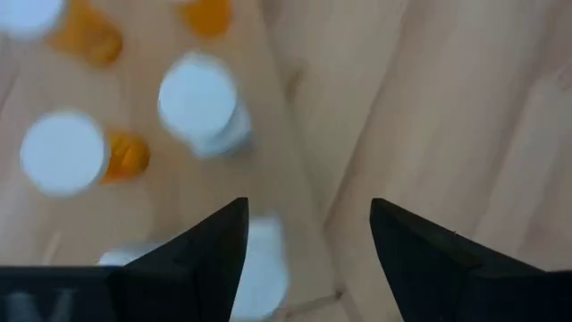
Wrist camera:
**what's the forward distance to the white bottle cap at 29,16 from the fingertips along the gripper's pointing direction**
80 mm

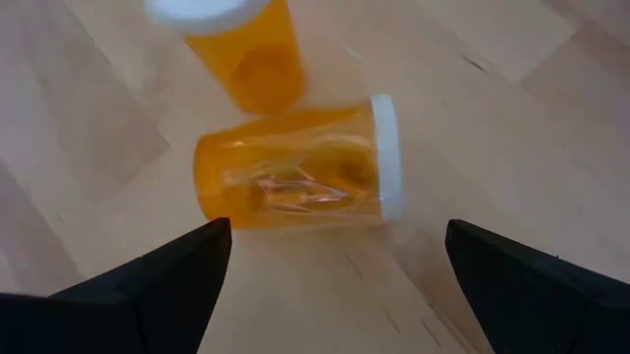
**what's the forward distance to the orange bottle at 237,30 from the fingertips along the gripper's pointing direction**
9 mm

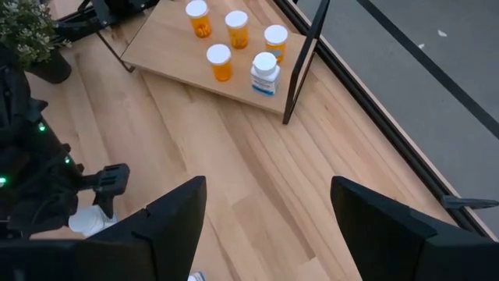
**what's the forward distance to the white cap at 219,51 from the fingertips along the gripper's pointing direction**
414 mm

